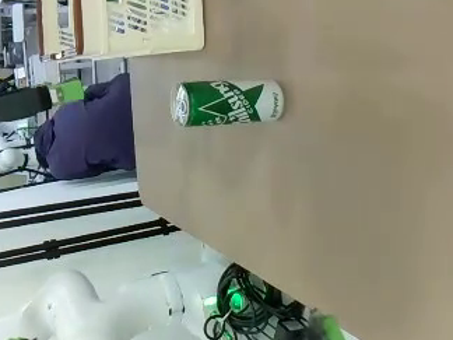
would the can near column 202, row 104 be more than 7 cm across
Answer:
nope
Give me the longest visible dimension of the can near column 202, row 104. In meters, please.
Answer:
0.139
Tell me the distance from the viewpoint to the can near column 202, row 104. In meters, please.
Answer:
0.568
